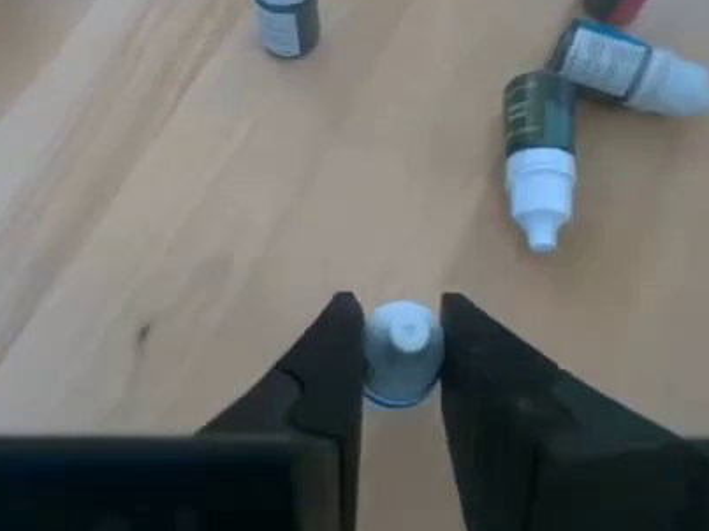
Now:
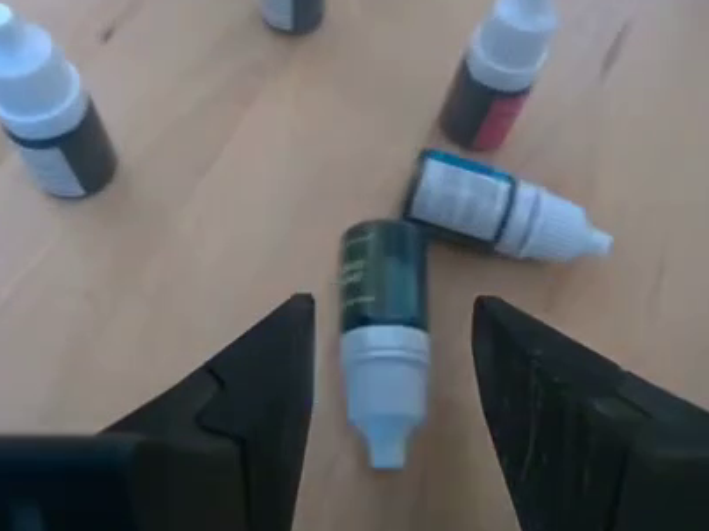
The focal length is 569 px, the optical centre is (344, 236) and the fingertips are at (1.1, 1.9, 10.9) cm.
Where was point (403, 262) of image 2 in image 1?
[558, 104]
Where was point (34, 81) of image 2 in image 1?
out of view
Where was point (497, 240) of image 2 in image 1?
[629, 96]
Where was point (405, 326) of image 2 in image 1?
[559, 149]
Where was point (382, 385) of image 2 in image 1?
[539, 189]
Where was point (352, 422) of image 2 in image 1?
[514, 218]
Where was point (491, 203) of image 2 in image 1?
[628, 67]
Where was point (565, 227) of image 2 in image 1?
[688, 88]
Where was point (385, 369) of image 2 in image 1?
[542, 178]
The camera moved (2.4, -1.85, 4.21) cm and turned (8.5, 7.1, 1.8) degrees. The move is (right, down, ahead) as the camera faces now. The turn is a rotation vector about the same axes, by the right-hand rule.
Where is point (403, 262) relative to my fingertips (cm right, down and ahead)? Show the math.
In image 1: (558, 104)
Lens distortion: small
Without the rotation = (558, 104) rotated by (-8.5, -7.1, -1.8) degrees = (474, 189)
Shift in y = 189 − 262 = -73 px
Pixels from centre = 189 − 236 = -47 px
Depth = (focal length × move down − pixels from centre × move ahead) ÷ shift = (569 × (-1.85) − (-47) × 4.21) ÷ (-73) = (-1052.65 − (-197.87)) ÷ (-73) = -854.78 ÷ (-73) = 11.7 cm
Right of the camera = (x − centre x) × depth ÷ focal length = (403 − 344) × 11.7 ÷ 569 = 1.2 cm
Down from the camera = (y − centre y) × depth ÷ focal length = (262 − 236) × 11.7 ÷ 569 = 0.5 cm
From the fingertips = (right, down, depth) − fingertips = (1.2, 0.5, 11.7) − (1.1, 1.9, 10.9) = (0.1, -1.4, 0.8) cm
If I closed now, would that point be between the fingertips? maybe
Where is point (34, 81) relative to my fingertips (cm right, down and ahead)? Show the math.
In image 1: out of view, so can't triangulate
Depth by eye ≈ 10.4 cm
Right of the camera = (x − centre x) × depth ÷ focal length = (34 − 344) × 10.4 ÷ 569 = -5.7 cm
Down from the camera = (y − centre y) × depth ÷ focal length = (81 − 236) × 10.4 ÷ 569 = -2.8 cm
From the fingertips = (right, down, depth) − fingertips = (-5.7, -2.8, 10.4) − (1.1, 1.9, 10.9) = (-6.8, -4.7, -0.5) cm
If I closed now, would that point be between the fingertips? no
